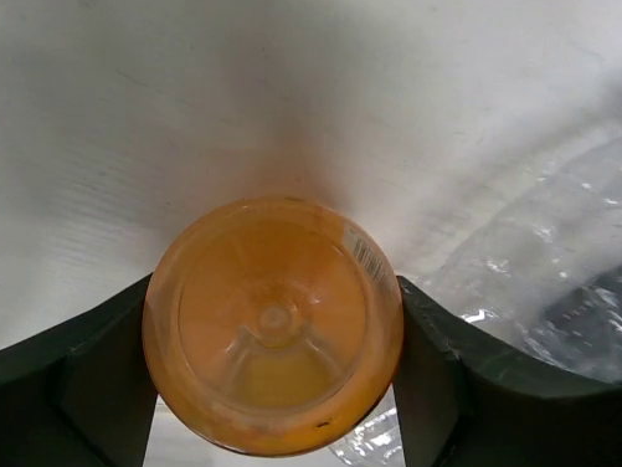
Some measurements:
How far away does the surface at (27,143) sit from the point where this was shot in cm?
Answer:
13.0 cm
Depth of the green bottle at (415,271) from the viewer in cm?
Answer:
not in the image
